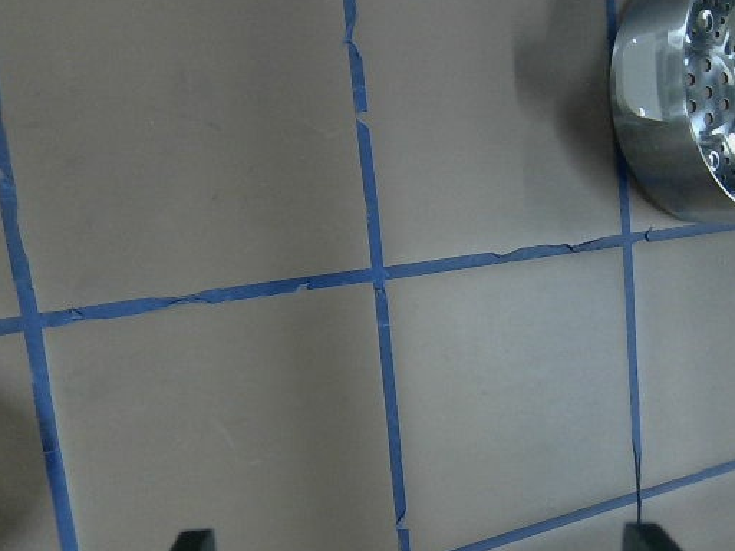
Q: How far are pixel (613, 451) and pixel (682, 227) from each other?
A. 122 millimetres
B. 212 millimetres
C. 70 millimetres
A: B
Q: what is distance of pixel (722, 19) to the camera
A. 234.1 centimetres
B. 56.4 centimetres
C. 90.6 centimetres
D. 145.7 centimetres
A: B
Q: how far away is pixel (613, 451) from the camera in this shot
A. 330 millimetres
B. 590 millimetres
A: B
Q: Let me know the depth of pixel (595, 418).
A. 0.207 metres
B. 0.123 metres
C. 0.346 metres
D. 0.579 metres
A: D
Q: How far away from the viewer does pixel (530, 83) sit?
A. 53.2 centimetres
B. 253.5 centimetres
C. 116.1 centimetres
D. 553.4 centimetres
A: A
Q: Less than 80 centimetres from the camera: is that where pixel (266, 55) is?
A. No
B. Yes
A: B
